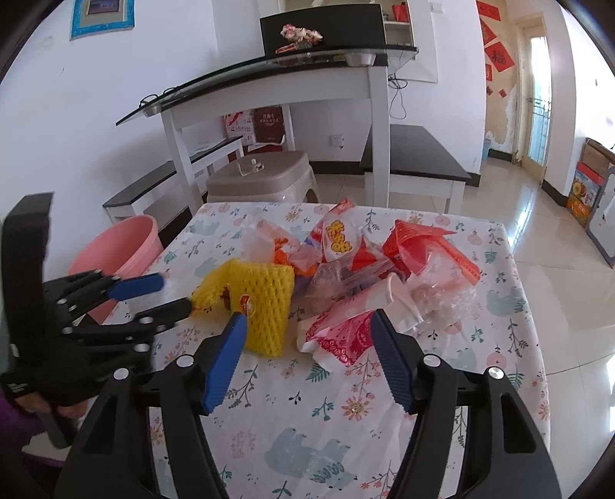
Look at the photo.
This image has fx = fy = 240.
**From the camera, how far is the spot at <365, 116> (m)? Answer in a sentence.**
That's 1.425m.

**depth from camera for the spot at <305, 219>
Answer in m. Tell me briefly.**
Depth: 0.344m.

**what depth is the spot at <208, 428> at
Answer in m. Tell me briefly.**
Maybe 0.137m.

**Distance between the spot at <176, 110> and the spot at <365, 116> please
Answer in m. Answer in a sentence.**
It's about 1.313m.

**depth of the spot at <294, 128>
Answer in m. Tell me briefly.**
Estimated at 1.596m.

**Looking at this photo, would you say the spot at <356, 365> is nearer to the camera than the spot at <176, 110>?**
yes

